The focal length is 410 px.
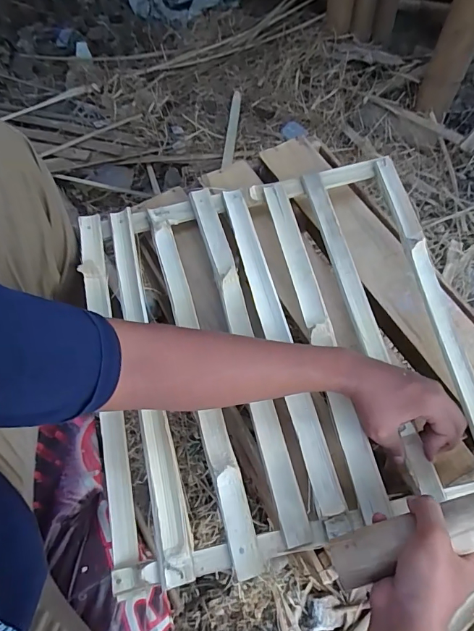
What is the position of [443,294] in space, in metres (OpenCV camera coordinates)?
(0.287, -0.029, 0.563)

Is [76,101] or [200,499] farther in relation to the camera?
[76,101]

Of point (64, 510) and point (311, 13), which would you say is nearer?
point (64, 510)

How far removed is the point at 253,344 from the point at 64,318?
189 mm

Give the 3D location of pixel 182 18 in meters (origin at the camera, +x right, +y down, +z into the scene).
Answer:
(-0.187, -1.023, 1.514)

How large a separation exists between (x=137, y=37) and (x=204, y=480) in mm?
1444

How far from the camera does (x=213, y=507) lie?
75.1 centimetres

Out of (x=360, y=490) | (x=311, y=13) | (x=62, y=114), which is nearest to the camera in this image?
(x=360, y=490)

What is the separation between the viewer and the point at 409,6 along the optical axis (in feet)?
4.717

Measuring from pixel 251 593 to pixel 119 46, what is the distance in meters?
1.609

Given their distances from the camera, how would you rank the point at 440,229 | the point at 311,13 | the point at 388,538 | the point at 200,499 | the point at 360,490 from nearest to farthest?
the point at 388,538, the point at 360,490, the point at 200,499, the point at 440,229, the point at 311,13

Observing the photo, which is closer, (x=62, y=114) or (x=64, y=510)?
(x=64, y=510)

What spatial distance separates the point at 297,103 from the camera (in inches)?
50.32

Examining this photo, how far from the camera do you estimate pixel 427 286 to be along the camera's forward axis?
0.539 metres

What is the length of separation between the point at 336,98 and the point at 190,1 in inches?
31.30

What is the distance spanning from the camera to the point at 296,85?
1.294 m

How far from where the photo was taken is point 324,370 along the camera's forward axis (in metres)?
0.437

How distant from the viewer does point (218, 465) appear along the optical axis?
0.451 metres

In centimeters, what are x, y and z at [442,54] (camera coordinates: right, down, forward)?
(54.3, -68.5, 111.8)

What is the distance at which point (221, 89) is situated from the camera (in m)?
1.337

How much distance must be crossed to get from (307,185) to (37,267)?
15.36 inches

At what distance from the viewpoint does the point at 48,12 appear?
1.429m

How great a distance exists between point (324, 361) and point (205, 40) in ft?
4.606
